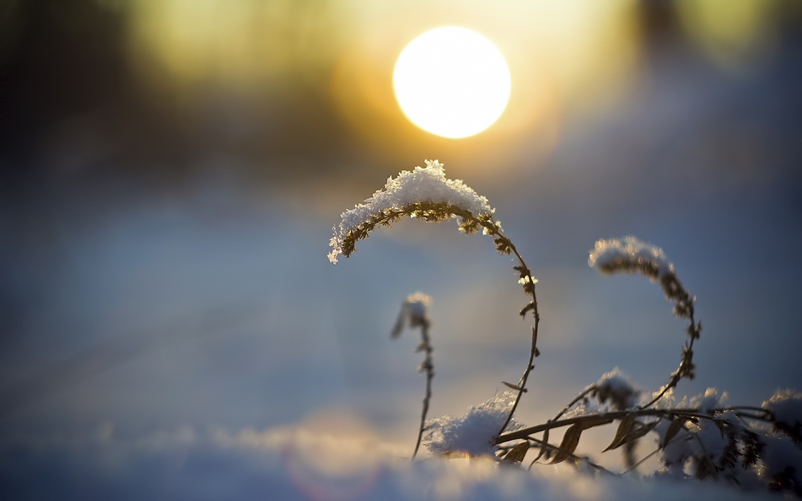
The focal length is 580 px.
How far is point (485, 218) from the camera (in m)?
0.20
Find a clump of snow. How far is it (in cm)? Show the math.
Pixel: (407, 196)
Edge pixels: (335, 228), (468, 186)
Apparent size = √((468 - 335)² + (228 - 186)²) = 139 px
True size ≈ 5.0 cm
Distance from the camera = focal length × true size / apparent size = 580 × 5.0 / 139 = 20.9 cm
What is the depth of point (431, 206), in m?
0.21
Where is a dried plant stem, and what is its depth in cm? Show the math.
Pixel: (623, 415)
Edge pixels: (495, 439), (768, 412)
Apparent size = √((768 - 495)² + (439 - 412)²) = 274 px
True size ≈ 10.0 cm
Distance from the camera = focal length × true size / apparent size = 580 × 10.0 / 274 = 21.2 cm
